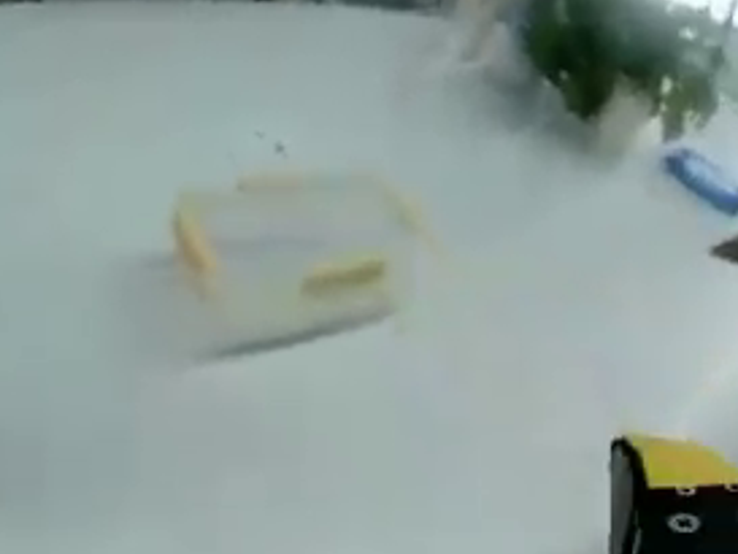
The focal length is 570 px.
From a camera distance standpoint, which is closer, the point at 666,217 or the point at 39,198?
the point at 39,198

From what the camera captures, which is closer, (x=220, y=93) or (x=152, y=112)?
(x=152, y=112)

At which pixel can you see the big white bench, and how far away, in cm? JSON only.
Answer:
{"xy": [77, 431], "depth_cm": 30.2}

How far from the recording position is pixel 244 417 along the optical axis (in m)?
0.35

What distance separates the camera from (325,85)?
0.80 metres

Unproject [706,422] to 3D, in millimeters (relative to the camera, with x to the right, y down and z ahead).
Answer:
(311, 143, 447)

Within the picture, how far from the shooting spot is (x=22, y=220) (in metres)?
0.42

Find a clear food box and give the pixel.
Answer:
(271,260)

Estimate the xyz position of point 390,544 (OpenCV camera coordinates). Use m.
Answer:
(0.017, 0.157, 0.309)

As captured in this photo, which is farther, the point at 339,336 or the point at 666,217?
the point at 666,217

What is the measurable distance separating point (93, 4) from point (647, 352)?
102.6 centimetres

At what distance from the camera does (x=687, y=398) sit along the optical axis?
46.7cm

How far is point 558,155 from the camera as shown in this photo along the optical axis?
2.653 feet

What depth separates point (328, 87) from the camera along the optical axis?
0.78 meters

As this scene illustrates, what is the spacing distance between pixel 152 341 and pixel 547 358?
313mm

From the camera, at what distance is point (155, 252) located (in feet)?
1.44

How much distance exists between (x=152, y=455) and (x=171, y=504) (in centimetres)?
3.4

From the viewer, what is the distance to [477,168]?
702 mm

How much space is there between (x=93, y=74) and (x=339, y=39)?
19.24 inches
